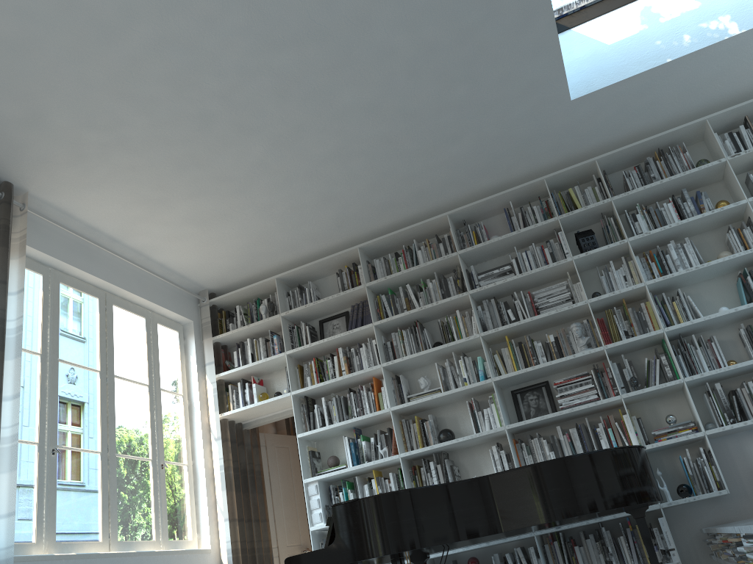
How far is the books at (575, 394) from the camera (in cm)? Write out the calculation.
Opposite edges: (556, 395), (596, 388)
Physical span ≈ 29.8 cm
Span in the image = √((596 − 556)² + (395 − 388)²) = 41 px
Focal length ≈ 650 px
Distance from the camera = focal length × physical span ÷ span in the image = 650 × 29.8 ÷ 41 = 472.4 cm
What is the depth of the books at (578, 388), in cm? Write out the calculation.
Opposite edges: (557, 391), (594, 386)
Physical span ≈ 27.8 cm
Span in the image = √((594 − 557)² + (391 − 386)²) = 37 px
Distance from the camera = focal length × physical span ÷ span in the image = 650 × 27.8 ÷ 37 = 488.4 cm
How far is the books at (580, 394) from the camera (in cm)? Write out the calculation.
Opposite edges: (556, 395), (597, 390)
Physical span ≈ 30.9 cm
Span in the image = √((597 − 556)² + (395 − 390)²) = 41 px
Distance from the camera = focal length × physical span ÷ span in the image = 650 × 30.9 ÷ 41 = 489.9 cm
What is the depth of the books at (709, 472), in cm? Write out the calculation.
Opposite edges: (699, 448), (715, 491)
Physical span ≈ 30.6 cm
Span in the image = √((715 − 699)² + (491 − 448)²) = 46 px
Distance from the camera = focal length × physical span ÷ span in the image = 650 × 30.6 ÷ 46 = 432.4 cm
